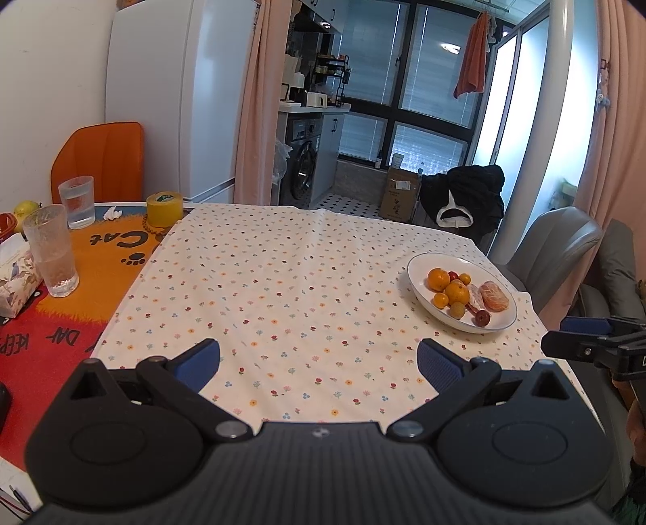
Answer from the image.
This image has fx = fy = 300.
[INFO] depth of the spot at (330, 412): 28.1 cm
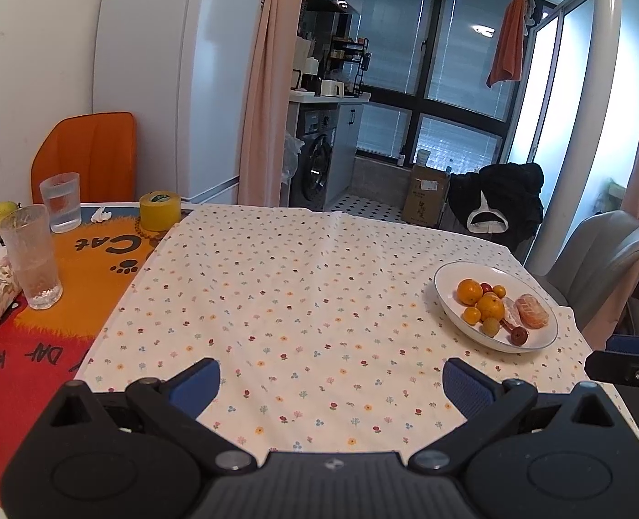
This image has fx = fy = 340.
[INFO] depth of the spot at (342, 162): 263.8 cm
